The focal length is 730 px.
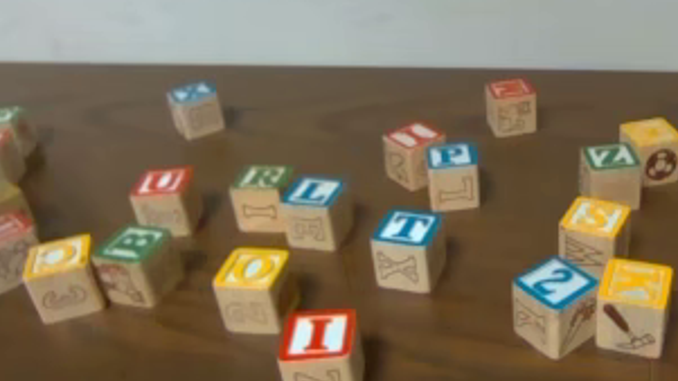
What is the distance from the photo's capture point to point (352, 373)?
12.14 inches

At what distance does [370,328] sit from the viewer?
0.358 metres

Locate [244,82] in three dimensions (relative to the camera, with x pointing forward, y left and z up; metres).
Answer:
(0.657, 0.078, 0.093)

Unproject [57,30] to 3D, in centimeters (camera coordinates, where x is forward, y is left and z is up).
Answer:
(74.9, 25.9, 15.1)

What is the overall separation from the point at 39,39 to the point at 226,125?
0.916 ft

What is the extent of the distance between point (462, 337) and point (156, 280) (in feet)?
0.529

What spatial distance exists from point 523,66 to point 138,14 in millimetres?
354

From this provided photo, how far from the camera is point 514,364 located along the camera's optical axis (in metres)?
0.321

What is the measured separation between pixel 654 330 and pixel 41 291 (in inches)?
11.64

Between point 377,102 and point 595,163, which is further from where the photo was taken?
point 377,102

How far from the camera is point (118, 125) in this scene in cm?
61.5

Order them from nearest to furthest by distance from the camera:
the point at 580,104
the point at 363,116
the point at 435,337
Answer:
the point at 435,337, the point at 580,104, the point at 363,116

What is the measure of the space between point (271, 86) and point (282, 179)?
0.721ft

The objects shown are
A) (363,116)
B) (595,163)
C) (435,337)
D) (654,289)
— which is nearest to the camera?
(654,289)

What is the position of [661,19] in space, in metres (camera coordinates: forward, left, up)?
(0.541, -0.253, 0.136)

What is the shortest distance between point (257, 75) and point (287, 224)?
0.915ft

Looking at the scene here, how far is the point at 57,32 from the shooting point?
749 millimetres

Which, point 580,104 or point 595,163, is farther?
point 580,104

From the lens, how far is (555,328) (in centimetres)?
30.8

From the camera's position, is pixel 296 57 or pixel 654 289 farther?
pixel 296 57

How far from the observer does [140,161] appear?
553mm

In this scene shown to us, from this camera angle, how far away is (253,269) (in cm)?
36.5

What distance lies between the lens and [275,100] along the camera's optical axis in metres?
0.613
